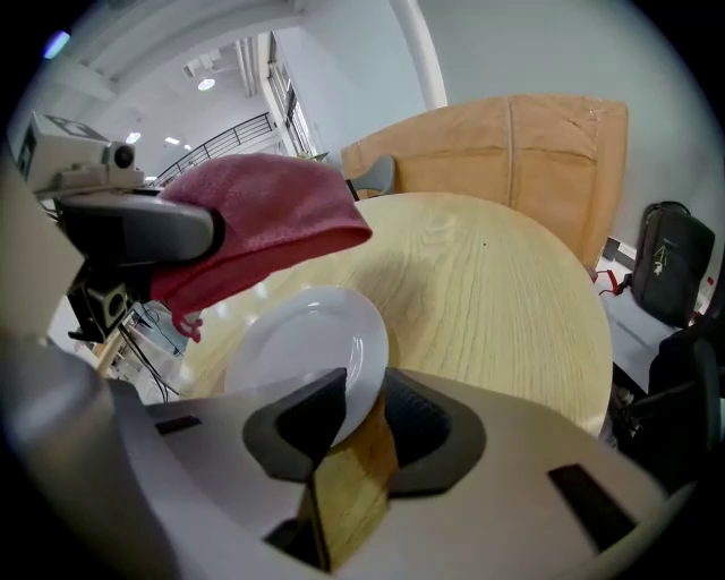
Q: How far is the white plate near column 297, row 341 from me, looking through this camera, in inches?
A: 6.0
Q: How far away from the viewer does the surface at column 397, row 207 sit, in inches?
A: 14.0
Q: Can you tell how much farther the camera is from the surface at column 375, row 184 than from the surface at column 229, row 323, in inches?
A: 39.4
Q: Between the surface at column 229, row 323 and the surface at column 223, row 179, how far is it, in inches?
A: 8.5
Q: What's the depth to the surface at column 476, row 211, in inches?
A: 10.2
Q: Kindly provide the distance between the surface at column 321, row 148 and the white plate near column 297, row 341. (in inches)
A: 121.1
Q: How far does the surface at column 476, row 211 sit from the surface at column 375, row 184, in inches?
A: 45.4
